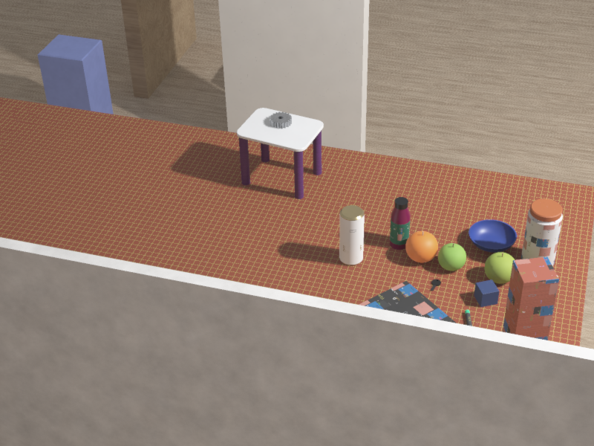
From where the camera stands, is the box at (531, 298) or the bottle at (399, 224) closer? Answer in a sentence.
=> I'd say the box.
depth of pixel (390, 230)
Use m. Answer in a sentence.
=> That's 2.25 metres.
How far is the jar at (542, 230) from me, looking through this camera? Use m. Answer in a sentence.
=> It's roughly 2.12 metres from the lens.
